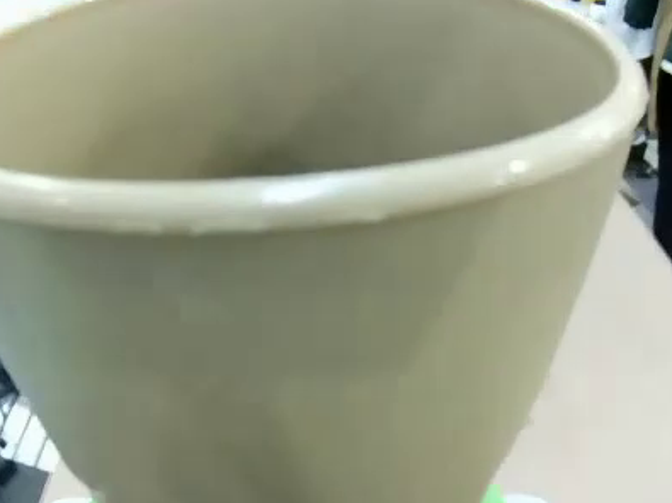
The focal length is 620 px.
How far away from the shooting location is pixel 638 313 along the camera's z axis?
559mm

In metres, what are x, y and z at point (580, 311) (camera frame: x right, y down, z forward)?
(0.235, 0.057, 0.561)

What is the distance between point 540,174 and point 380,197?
0.014 meters

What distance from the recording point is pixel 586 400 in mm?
471

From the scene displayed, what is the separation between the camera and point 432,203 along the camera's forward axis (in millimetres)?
46

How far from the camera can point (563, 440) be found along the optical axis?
435 millimetres

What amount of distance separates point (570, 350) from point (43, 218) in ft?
1.751

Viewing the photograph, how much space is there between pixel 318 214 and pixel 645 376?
534 millimetres

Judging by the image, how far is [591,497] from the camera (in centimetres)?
39.3

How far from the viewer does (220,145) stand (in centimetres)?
12.3

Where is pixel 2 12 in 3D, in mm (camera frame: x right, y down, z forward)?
(-378, -278, 602)

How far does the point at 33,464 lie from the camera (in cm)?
54.9

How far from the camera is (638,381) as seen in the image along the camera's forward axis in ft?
1.593

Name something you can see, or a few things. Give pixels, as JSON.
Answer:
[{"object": "cup", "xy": [271, 293]}]
